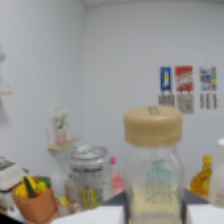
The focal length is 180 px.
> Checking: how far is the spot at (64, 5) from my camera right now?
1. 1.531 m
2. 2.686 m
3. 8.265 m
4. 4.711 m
1
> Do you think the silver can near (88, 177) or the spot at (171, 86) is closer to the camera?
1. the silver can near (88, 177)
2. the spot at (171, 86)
1
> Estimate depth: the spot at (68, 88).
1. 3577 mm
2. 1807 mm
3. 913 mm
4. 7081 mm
2
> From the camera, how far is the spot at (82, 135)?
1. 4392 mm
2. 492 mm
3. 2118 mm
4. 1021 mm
3
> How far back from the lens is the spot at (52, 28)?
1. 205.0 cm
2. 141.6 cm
2
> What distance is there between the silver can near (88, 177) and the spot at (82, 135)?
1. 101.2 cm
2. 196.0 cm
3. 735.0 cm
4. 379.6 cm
2
